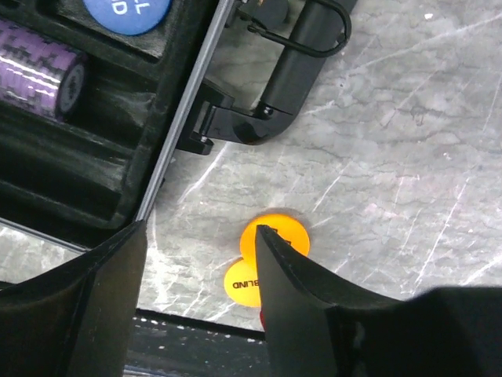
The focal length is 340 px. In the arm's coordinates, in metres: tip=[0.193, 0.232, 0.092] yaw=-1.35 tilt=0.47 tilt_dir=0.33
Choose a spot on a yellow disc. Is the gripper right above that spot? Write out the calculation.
Yellow disc: pixel (241, 283)
Going straight down, the gripper lands at: (211, 164)
Gap right in the image ≈ 0.022 m
Gap up in the image ≈ -0.095 m
Image right, in the arm's axes = (cos(yaw), sin(yaw)) = (cos(-1.35), sin(-1.35)) = (0.219, -0.976)
Image up, in the arm's axes = (-sin(yaw), cos(yaw)) = (0.976, 0.219)
Move = gap right × image right + gap up × image up = 0.022 × (0.219, -0.976) + (-0.095) × (0.976, 0.219) = (-0.088, -0.042) m
New position = tip + move = (0.193, 0.232) + (-0.088, -0.042) = (0.105, 0.190) m
Distance to move = √((-0.088)² + (-0.042)²) = 0.098 m
Lined up (within 0.02 m)? 0.098 ≥ 0.02, so no
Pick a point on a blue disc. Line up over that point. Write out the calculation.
Blue disc: pixel (131, 17)
Going straight down, the gripper lands at: (211, 164)
Gap right in the image ≈ -0.042 m
Gap up in the image ≈ 0.088 m
Image right, in the arm's axes = (cos(yaw), sin(yaw)) = (cos(-1.35), sin(-1.35)) = (0.219, -0.976)
Image up, in the arm's axes = (-sin(yaw), cos(yaw)) = (0.976, 0.219)
Move = gap right × image right + gap up × image up = -0.042 × (0.219, -0.976) + 0.088 × (0.976, 0.219) = (0.077, 0.060) m
New position = tip + move = (0.193, 0.232) + (0.077, 0.060) = (0.270, 0.292) m
Distance to move = √(0.077² + 0.060²) = 0.098 m
Lined up before moving (within 0.02 m)? 0.098 ≥ 0.02, so no
